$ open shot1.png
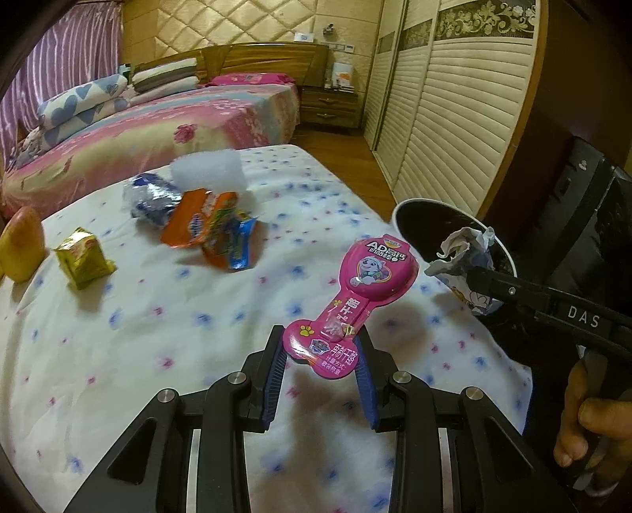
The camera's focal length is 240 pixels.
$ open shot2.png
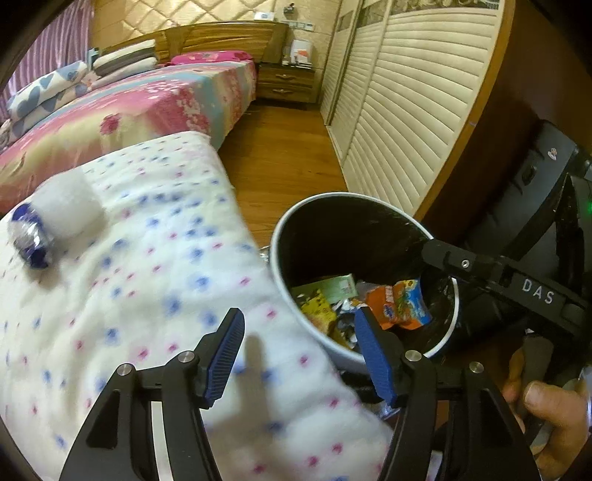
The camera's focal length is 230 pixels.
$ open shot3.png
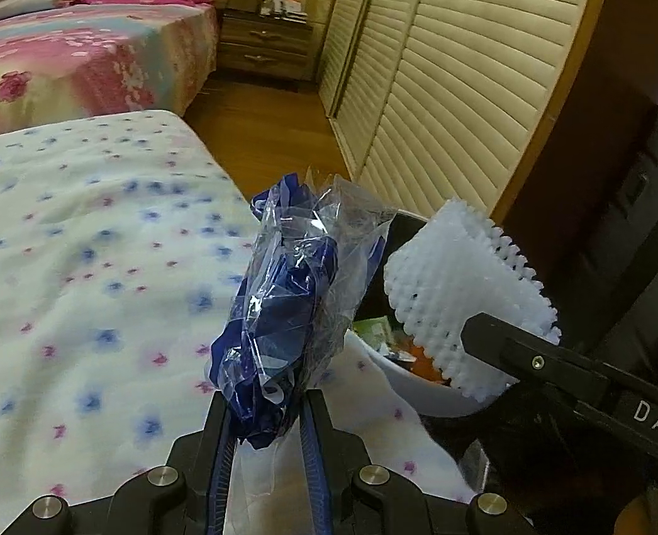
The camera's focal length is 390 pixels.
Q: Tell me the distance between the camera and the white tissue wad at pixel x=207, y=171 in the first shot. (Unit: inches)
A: 8.6
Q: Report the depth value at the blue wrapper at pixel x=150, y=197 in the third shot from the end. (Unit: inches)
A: 7.5
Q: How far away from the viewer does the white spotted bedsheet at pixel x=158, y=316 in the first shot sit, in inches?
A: 5.9
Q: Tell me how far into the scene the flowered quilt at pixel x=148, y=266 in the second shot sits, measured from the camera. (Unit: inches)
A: 5.8
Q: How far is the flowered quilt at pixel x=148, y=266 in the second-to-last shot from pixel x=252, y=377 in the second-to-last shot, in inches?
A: 4.3
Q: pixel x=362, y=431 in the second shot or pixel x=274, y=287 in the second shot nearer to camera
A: pixel x=362, y=431 in the second shot
